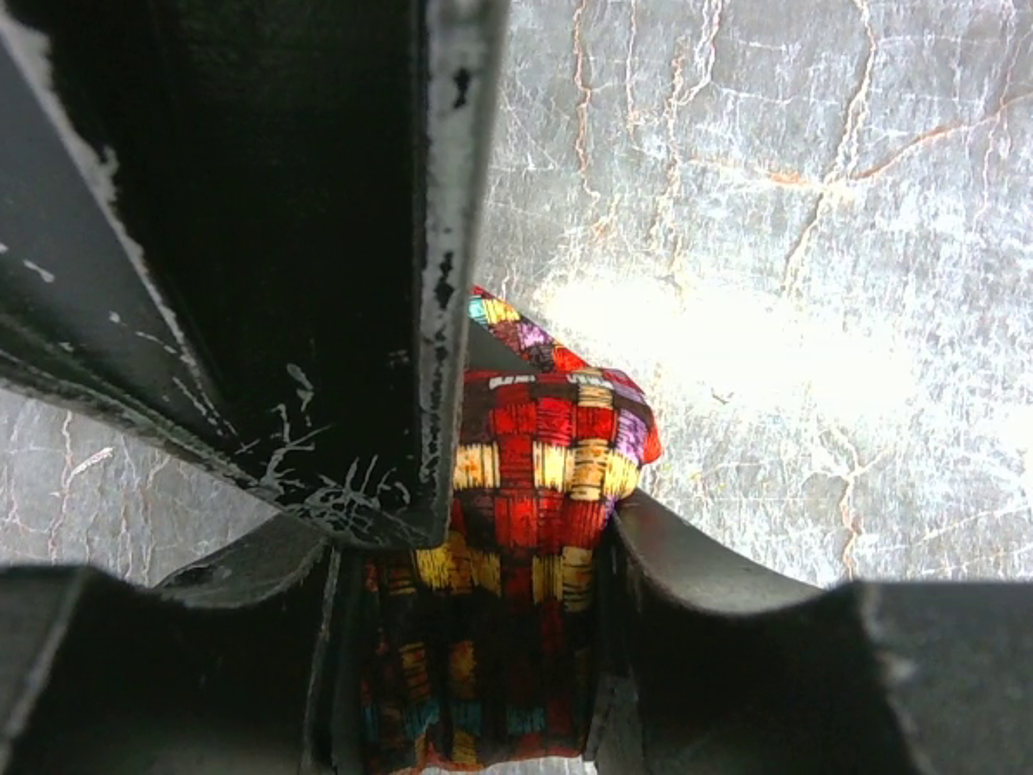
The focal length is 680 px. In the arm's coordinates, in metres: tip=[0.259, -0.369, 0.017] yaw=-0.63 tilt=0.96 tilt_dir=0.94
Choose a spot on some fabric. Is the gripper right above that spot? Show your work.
Fabric: at (478, 627)
Where the gripper would land: (483, 447)
Offset right in the picture ≈ 0.000 m
Offset up in the picture ≈ -0.025 m
Picture right, in the arm's axes = (cos(yaw), sin(yaw)) = (cos(-0.63), sin(-0.63)) = (0.808, -0.589)
Picture up, in the arm's axes = (-sin(yaw), cos(yaw)) = (0.589, 0.808)
Move = offset right × picture right + offset up × picture up = 0.000 × (0.808, -0.589) + (-0.025) × (0.589, 0.808) = (-0.015, -0.020) m
Target = tip + move = (0.259, -0.369) + (-0.015, -0.020) = (0.244, -0.389) m
Length of the move = √((-0.015)² + (-0.020)²) = 0.025 m
Lined up (within 0.02 m)? 0.025 ≥ 0.02, so no
